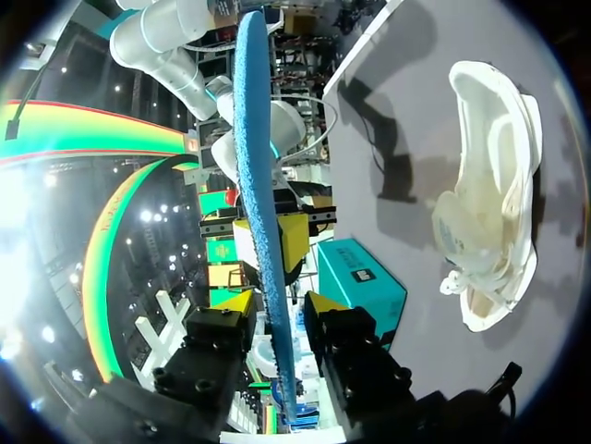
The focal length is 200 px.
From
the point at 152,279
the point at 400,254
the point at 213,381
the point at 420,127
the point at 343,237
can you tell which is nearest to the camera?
the point at 213,381

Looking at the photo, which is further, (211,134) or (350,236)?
(211,134)

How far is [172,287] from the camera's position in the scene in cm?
524.4

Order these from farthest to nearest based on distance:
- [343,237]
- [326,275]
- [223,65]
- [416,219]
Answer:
1. [223,65]
2. [343,237]
3. [326,275]
4. [416,219]

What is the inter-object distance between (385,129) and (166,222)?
6.37 meters

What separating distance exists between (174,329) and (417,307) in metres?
6.14

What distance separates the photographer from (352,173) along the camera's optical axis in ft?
2.09

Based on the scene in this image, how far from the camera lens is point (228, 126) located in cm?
198.1

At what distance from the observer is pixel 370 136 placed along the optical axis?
0.46 metres

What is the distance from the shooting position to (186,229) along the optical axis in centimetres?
620.2

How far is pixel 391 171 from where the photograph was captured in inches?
15.49

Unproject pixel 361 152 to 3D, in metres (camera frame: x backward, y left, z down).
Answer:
(-0.536, -0.219, -0.208)

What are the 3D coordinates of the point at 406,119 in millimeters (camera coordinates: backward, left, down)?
(-294, -230, -198)

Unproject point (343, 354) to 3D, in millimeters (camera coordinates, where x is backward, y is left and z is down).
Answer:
(-62, -22, 52)

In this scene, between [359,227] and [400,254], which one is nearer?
[400,254]

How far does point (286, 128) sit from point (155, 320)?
620.1cm

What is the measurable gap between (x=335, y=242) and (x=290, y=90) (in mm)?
2325

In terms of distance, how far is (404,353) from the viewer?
342 millimetres

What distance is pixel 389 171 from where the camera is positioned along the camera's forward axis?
1.332 feet

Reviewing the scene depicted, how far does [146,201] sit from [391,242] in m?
5.80

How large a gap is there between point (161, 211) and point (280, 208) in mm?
6186

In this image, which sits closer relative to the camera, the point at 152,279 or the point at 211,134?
the point at 211,134

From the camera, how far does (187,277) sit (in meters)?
6.07
